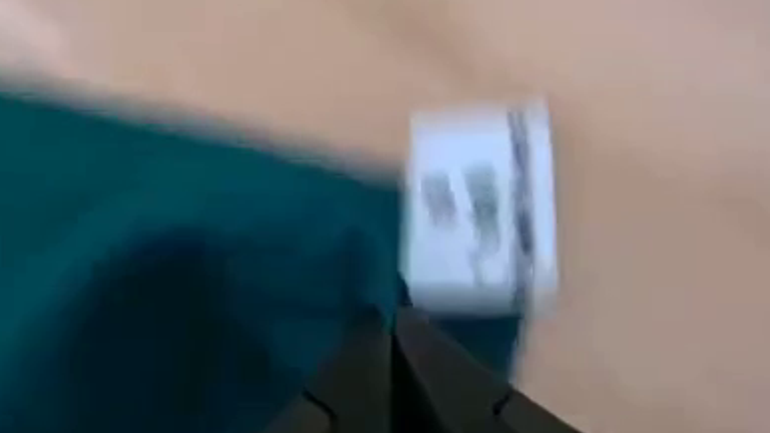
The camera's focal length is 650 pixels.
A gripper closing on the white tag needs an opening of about 3.7 centimetres.
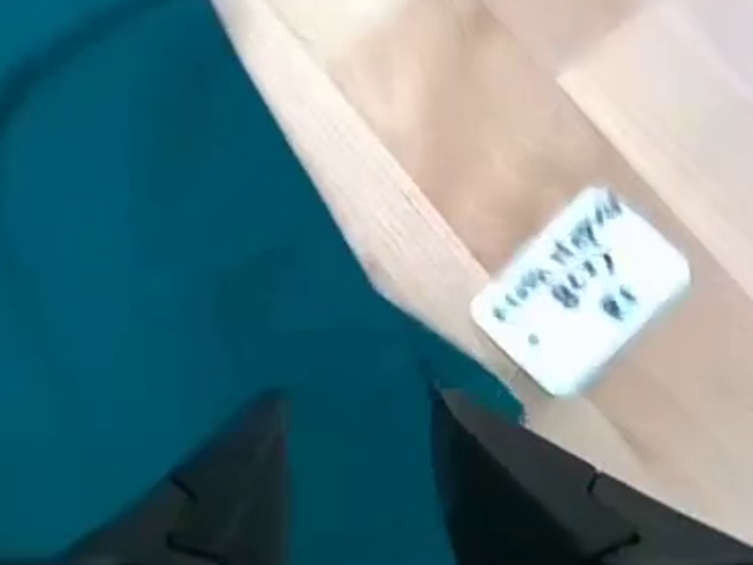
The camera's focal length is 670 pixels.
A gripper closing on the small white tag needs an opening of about 3.6 centimetres.
